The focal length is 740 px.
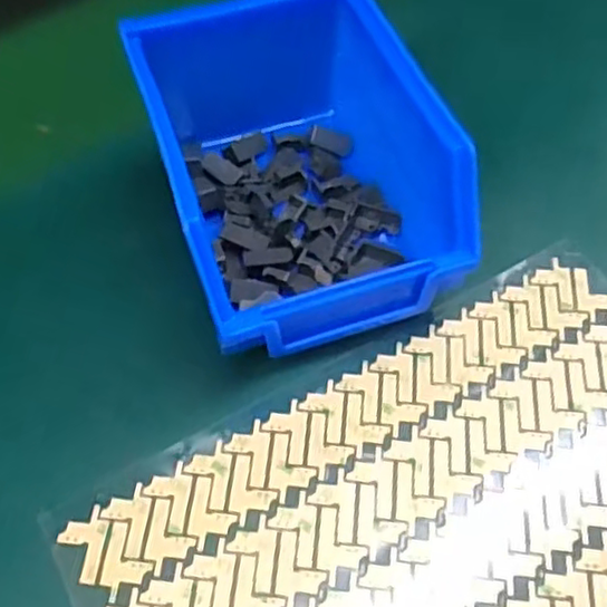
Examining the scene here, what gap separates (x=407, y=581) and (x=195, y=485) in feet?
0.271

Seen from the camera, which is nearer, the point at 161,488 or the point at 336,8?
the point at 161,488

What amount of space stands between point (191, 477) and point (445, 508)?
0.094 m

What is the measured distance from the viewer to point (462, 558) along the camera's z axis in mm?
258

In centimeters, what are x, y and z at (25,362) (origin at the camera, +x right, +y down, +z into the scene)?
(-11.6, 2.4, 30.8)

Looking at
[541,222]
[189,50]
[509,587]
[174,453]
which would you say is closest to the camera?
[509,587]

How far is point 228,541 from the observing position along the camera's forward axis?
261mm

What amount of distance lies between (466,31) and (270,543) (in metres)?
0.364

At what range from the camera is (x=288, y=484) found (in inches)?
10.73

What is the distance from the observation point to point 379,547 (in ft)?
0.853

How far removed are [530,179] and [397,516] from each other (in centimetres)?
28.5

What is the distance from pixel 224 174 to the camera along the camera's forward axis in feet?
1.129

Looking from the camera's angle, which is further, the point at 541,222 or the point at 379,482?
the point at 541,222

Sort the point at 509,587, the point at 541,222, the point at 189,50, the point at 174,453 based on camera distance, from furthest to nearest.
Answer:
the point at 541,222, the point at 189,50, the point at 174,453, the point at 509,587

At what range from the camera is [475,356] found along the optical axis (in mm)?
303

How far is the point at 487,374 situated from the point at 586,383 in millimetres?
39

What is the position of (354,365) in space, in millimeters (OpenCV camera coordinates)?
(21, 25, 301)

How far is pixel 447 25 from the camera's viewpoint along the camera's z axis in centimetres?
48.6

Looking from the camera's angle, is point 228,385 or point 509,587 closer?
point 509,587

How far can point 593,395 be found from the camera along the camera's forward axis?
0.963 ft

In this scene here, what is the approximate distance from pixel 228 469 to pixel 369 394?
63 mm

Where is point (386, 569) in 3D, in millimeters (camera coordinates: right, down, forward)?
(29, 92, 256)

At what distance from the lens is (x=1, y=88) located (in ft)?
1.448
